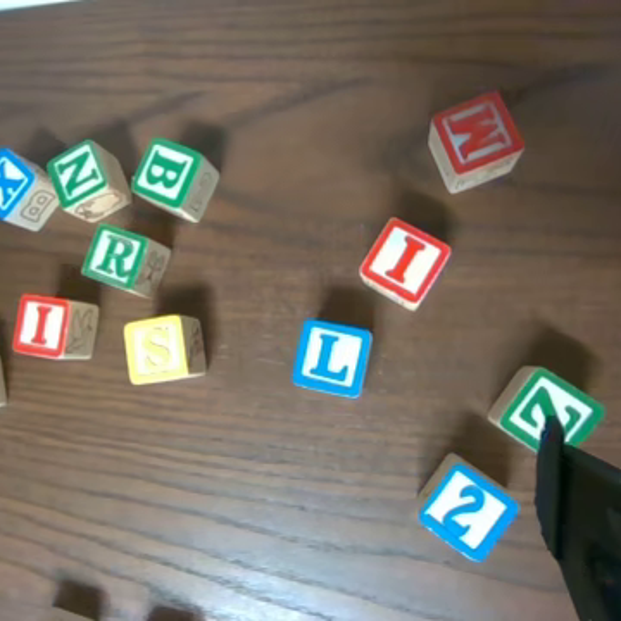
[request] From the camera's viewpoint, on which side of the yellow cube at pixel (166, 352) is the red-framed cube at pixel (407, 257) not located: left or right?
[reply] Left.
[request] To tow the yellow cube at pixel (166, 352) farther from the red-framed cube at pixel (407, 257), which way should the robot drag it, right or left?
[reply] Left.
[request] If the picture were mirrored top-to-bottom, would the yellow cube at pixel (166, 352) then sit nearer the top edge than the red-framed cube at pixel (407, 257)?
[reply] Yes.
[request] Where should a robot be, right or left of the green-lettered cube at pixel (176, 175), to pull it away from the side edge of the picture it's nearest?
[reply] Right.
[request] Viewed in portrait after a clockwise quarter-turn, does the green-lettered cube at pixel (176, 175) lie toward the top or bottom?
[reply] Top.
